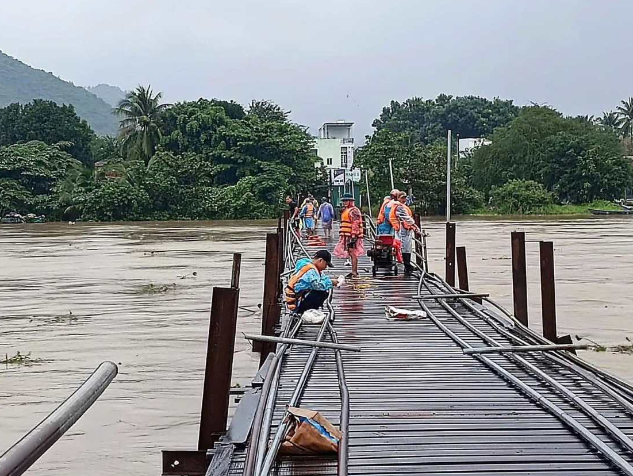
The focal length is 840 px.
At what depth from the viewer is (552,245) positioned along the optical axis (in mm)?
8597

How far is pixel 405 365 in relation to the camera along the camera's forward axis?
20.7ft

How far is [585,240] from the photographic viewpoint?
30247mm

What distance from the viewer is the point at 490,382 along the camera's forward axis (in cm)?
572

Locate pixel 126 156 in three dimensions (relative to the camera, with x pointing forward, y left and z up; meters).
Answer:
(53.17, 12.07, 5.20)

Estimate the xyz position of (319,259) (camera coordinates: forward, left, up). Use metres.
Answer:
(8.53, -0.04, -0.22)

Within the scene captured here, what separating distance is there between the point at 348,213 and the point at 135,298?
611 cm

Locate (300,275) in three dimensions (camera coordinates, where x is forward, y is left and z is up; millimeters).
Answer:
(8328, 154, -369)

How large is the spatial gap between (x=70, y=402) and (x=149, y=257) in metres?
24.5

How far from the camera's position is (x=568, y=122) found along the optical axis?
54.2 metres

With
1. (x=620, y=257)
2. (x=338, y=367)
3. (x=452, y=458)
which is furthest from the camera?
(x=620, y=257)

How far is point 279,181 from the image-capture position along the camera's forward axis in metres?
46.5

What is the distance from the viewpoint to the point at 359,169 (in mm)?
49185

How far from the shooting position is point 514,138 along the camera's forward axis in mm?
53638

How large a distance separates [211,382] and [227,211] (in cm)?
4188

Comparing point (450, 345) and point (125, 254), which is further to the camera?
point (125, 254)

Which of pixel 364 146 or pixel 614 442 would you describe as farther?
pixel 364 146

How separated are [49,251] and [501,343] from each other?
949 inches

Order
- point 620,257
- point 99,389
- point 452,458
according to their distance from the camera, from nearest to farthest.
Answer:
point 99,389
point 452,458
point 620,257

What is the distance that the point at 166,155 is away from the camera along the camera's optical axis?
156 feet

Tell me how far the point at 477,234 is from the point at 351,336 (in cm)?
2806

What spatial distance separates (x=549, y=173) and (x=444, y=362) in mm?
47870

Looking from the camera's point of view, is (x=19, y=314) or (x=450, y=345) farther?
(x=19, y=314)
